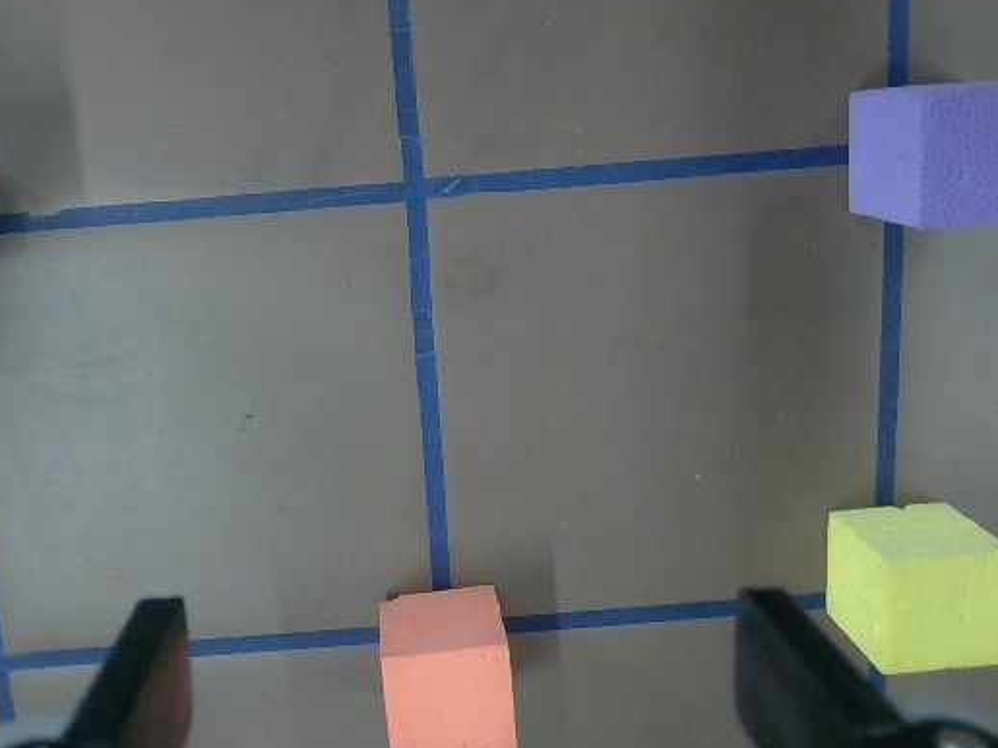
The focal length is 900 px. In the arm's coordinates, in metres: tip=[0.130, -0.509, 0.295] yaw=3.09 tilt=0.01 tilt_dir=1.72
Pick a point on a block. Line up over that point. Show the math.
Block: pixel (917, 570)
Where the gripper would land: (413, 330)
Error right in the image ≈ 0.231 m
Error up in the image ≈ -0.111 m
Image right, in the arm's axes = (cos(yaw), sin(yaw)) = (cos(3.09), sin(3.09)) = (-0.999, 0.052)
Image up, in the arm's axes = (-sin(yaw), cos(yaw)) = (-0.052, -0.999)
Move = error right * image right + error up * image up = 0.231 * (-0.999, 0.052) + (-0.111) * (-0.052, -0.999) = (-0.225, 0.123) m
Goal = tip + move = (0.130, -0.509) + (-0.225, 0.123) = (-0.095, -0.386) m
Length of the move = sqrt((-0.225)^2 + 0.123^2) = 0.256 m
Lined up to begin with (within 0.02 m)? 0.256 >= 0.02, so no
